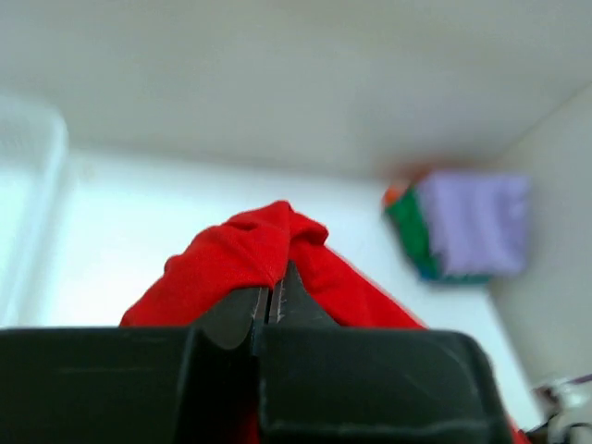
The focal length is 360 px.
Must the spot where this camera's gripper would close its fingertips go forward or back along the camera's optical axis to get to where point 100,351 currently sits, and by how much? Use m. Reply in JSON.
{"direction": "back", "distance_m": 0.116}

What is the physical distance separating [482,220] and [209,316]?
2.850 feet

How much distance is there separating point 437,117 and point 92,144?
65.4cm

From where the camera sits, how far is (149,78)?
0.53 m

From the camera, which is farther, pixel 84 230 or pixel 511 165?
pixel 511 165

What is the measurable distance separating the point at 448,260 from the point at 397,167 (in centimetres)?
25.1

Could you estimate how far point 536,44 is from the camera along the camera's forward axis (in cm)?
61.8

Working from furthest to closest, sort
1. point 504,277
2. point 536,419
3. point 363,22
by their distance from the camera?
point 504,277, point 536,419, point 363,22

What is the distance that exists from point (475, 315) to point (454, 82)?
20.17 inches

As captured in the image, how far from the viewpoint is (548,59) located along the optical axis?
65.3 cm

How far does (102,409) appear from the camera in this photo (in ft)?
0.10

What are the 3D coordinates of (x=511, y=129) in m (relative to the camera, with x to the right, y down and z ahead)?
(0.505, -0.219, 0.817)

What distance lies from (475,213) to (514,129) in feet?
0.69

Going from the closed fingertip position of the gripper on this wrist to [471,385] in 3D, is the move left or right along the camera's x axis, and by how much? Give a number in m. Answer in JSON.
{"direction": "right", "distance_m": 0.021}

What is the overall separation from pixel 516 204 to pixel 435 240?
0.710 feet

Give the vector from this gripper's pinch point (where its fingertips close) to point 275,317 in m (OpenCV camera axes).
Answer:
(0.002, 0.005, -0.064)

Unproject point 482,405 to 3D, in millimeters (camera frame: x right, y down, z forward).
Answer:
(16, 15, 30)

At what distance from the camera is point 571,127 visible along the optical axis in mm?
747

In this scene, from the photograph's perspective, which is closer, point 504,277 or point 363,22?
point 363,22

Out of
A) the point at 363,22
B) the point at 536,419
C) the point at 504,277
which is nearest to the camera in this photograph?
the point at 363,22

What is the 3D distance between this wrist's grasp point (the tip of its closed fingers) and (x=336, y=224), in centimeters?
66.2

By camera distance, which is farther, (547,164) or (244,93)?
(547,164)

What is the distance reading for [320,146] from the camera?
74.2 centimetres

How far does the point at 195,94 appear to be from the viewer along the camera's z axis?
0.57 metres

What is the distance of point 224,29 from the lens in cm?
48.3

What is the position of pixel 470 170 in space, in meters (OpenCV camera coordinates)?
(0.474, -0.143, 0.944)

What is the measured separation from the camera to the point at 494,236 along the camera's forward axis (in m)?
0.81
